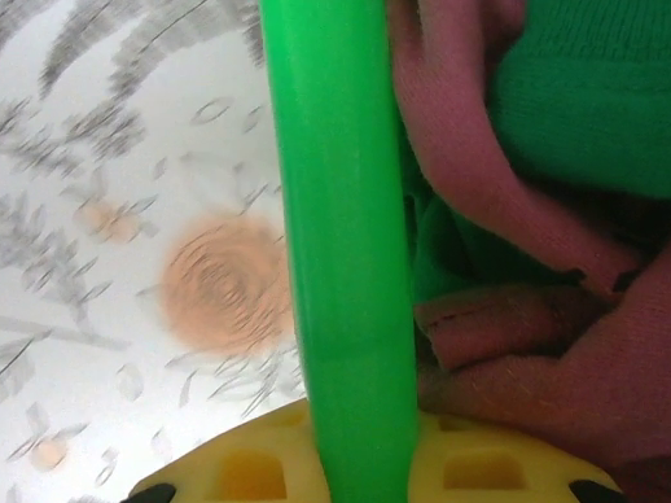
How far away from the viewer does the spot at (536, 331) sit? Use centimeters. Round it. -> ~8 centimeters.
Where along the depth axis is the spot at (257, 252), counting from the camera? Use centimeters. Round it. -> ~17 centimeters.
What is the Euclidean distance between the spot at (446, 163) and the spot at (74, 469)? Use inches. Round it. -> ~6 inches.
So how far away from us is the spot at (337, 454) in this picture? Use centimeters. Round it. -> ~8 centimeters.
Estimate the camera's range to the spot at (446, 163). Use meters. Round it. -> ~0.07 meters.
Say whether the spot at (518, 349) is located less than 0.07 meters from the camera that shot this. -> No.
